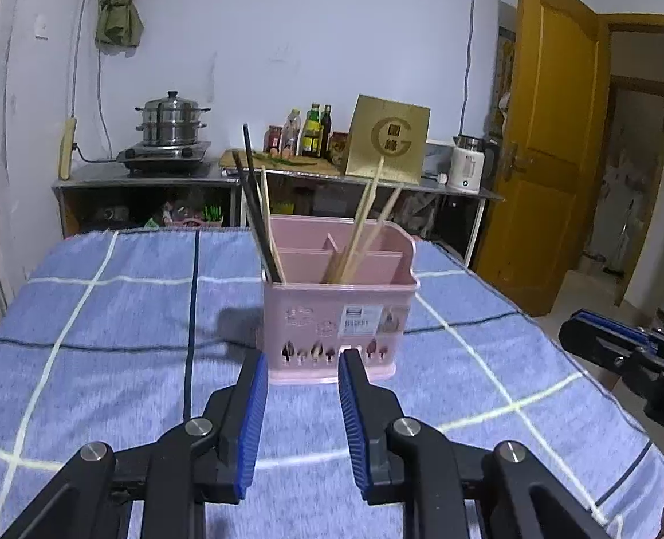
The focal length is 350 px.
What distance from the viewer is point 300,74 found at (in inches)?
57.77

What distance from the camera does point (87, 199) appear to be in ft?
3.89

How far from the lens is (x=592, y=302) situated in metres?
2.31

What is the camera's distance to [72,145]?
0.99 m

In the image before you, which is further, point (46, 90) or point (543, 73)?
point (543, 73)

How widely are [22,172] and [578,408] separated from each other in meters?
1.45

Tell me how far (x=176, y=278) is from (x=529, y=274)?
1.89 meters

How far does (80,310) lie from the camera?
36.5 centimetres

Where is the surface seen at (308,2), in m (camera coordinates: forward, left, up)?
(1.307, 0.085, 1.262)

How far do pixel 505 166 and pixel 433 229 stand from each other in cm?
53.6

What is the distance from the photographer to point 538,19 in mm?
1137

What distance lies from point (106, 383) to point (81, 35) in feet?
4.75

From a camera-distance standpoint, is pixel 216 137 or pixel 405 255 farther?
pixel 216 137

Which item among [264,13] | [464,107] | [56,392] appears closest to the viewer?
[56,392]

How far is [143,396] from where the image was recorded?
274 millimetres

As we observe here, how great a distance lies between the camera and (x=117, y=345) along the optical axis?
0.33 m

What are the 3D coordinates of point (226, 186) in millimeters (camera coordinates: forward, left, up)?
(1174, 367, 292)

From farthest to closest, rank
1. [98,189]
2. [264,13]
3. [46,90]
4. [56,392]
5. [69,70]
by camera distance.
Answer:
[264,13], [98,189], [69,70], [46,90], [56,392]

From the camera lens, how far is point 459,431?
0.30m

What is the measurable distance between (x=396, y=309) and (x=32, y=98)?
4.107ft

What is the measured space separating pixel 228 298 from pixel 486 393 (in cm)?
34.2

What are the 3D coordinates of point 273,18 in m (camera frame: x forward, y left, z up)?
(1.317, 0.249, 1.172)

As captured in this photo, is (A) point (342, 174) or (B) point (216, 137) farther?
(B) point (216, 137)
